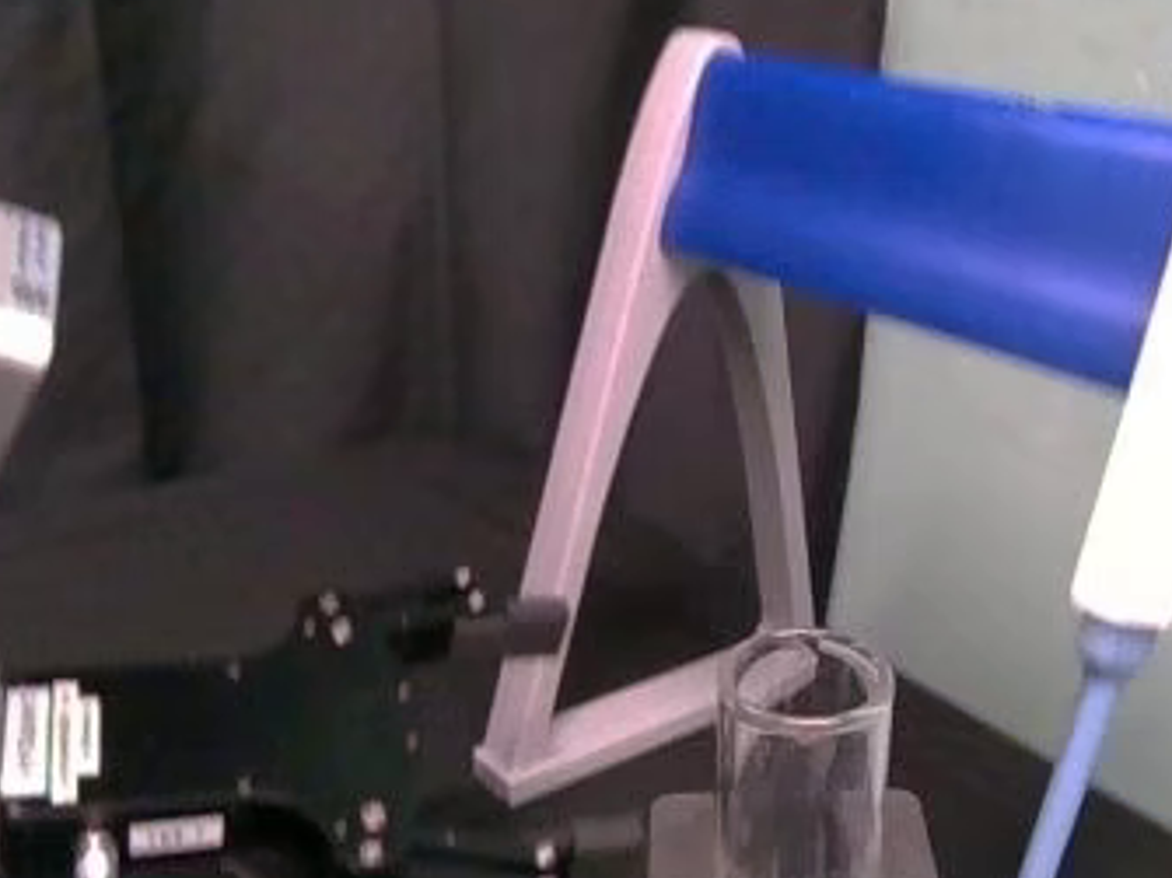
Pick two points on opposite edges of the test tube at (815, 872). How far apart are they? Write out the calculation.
True size ~ 1.6 cm
Edges: (719, 871), (880, 874)
Size in pixels = sqrt((880 - 719)**2 + (874 - 871)**2) = 161 px
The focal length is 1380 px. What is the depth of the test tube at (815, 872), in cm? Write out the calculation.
Distance = focal length * true size / size in pixels = 1380 * 1.6 / 161 = 13.7 cm
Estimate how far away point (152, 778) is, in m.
0.329
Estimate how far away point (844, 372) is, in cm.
104.6
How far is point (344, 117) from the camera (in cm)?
78.1
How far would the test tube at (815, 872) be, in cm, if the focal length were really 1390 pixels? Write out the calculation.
Distance = focal length * true size / size in pixels = 1390 * 1.6 / 161 = 13.8 cm
